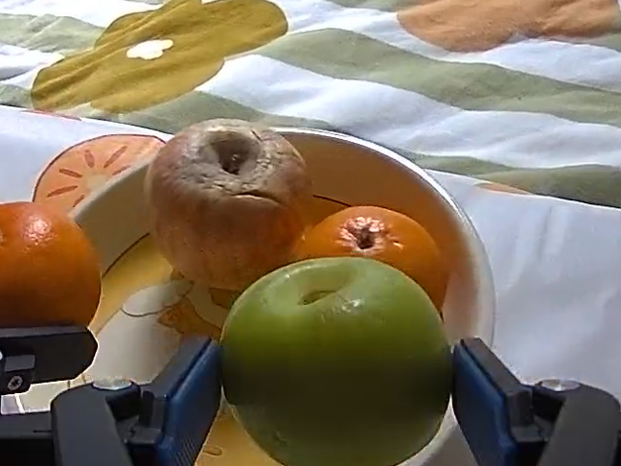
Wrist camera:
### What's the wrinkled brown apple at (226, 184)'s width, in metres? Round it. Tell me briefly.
About 0.06 m across.

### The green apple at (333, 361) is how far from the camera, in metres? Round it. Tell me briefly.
About 0.13 m.

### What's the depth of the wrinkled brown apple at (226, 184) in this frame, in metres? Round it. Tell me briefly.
It's about 0.28 m away.

